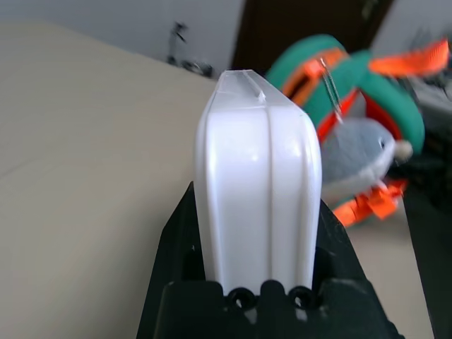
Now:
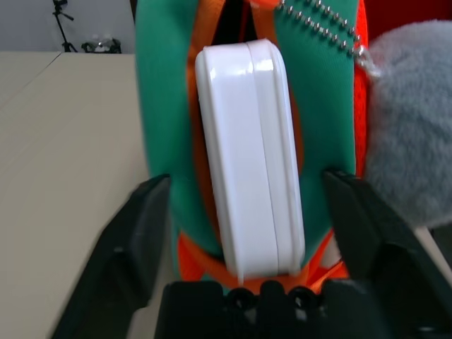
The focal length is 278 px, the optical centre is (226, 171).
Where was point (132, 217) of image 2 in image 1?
on the gripper
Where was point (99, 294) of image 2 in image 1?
on the gripper
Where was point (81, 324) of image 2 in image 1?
on the gripper
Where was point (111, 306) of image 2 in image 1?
on the gripper
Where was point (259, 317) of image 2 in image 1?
on the gripper
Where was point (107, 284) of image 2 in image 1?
on the gripper
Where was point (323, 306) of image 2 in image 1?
on the gripper
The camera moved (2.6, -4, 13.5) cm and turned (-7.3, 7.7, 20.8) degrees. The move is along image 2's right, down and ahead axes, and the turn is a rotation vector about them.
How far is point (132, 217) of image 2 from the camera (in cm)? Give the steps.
Same point in image 1: it moves with the camera, so can't triangulate
Depth ≈ 8.9 cm
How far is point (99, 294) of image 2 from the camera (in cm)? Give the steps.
Same point in image 1: it moves with the camera, so can't triangulate
Depth ≈ 6.9 cm
